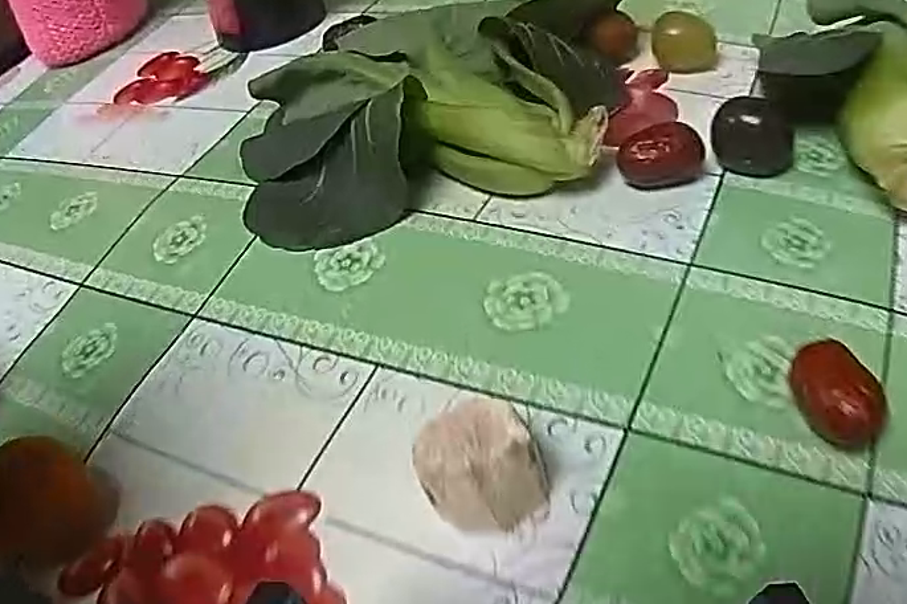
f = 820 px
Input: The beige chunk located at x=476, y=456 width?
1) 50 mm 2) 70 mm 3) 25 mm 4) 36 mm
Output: 3) 25 mm
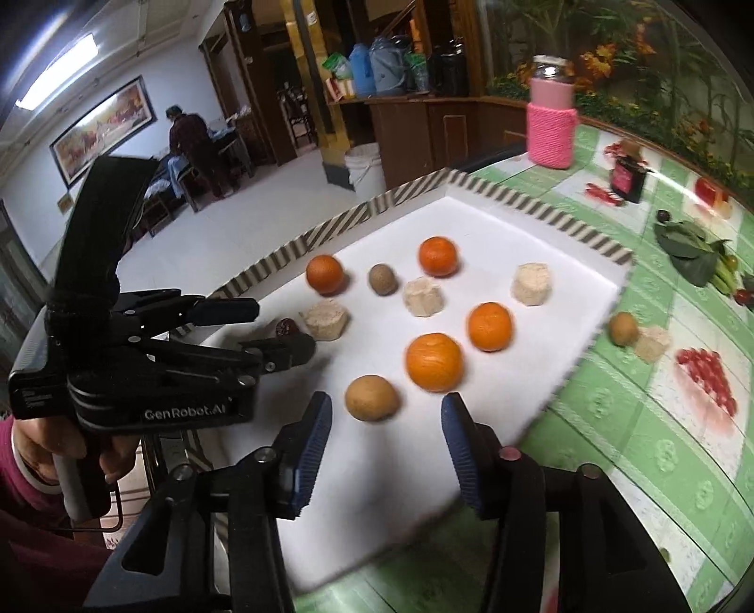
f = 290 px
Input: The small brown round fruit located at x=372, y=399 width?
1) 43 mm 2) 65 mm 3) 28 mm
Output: 3) 28 mm
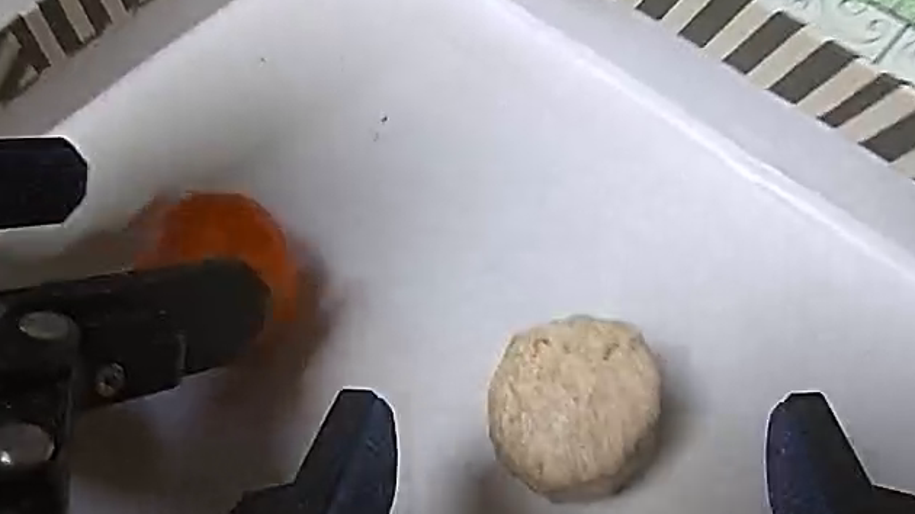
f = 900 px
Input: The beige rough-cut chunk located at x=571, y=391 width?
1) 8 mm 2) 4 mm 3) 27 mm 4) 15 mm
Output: 3) 27 mm
